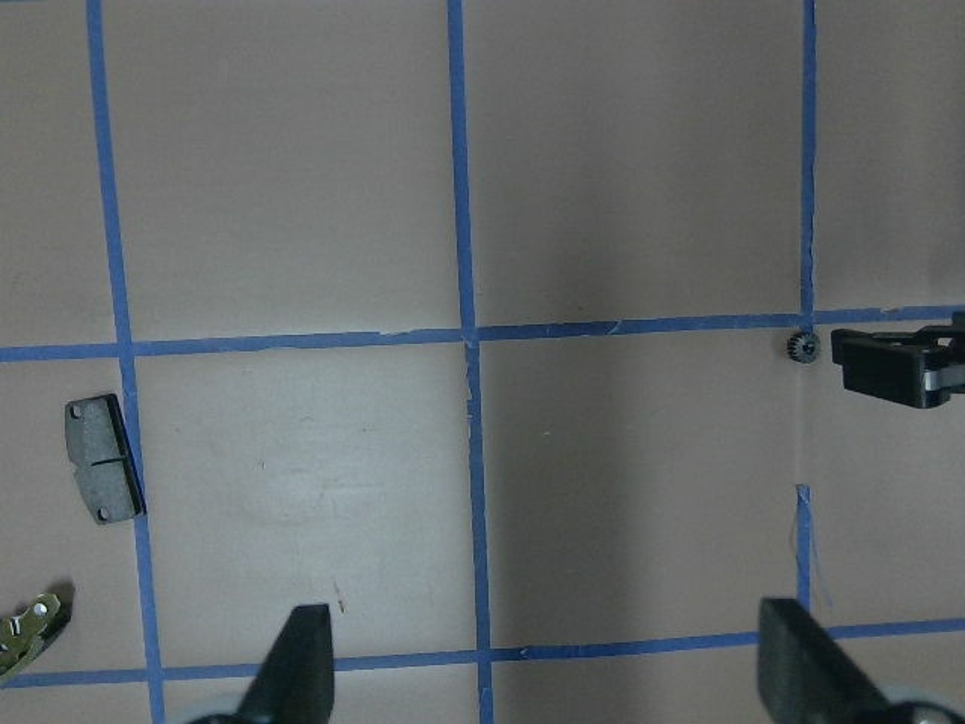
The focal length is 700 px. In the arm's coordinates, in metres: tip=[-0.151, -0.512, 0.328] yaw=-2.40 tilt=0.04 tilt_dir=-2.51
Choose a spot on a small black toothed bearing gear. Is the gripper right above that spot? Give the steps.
Small black toothed bearing gear: at (802, 346)
Spot straight below the gripper: (486, 393)
Offset right in the image ≈ 0.227 m
Offset up in the image ≈ 0.031 m
Image right, in the arm's axes = (cos(yaw), sin(yaw)) = (cos(-2.40), sin(-2.40)) = (-0.737, -0.675)
Image up, in the arm's axes = (-sin(yaw), cos(yaw)) = (0.675, -0.737)
Move = offset right × image right + offset up × image up = 0.227 × (-0.737, -0.675) + 0.031 × (0.675, -0.737) = (-0.146, -0.176) m
New position = tip + move = (-0.151, -0.512) + (-0.146, -0.176) = (-0.297, -0.688) m
Distance to move = √((-0.146)² + (-0.176)²) = 0.229 m
Lined up (within 0.02 m)? 0.229 ≥ 0.02, so no
